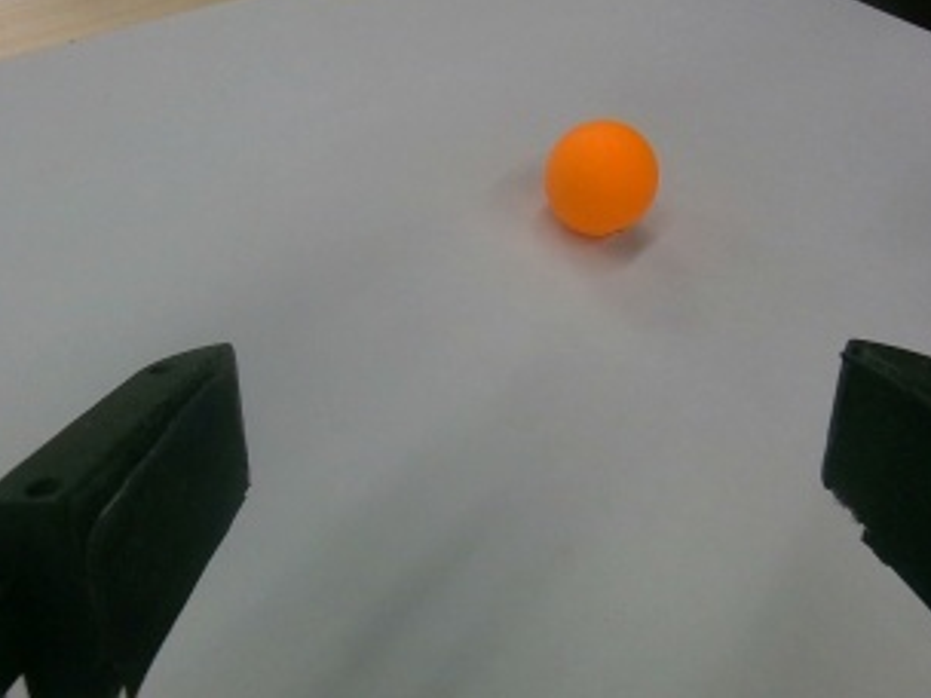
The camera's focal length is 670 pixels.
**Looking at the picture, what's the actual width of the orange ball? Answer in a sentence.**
It measures about 3.8cm.

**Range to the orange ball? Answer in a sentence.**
It's 22.2cm away.

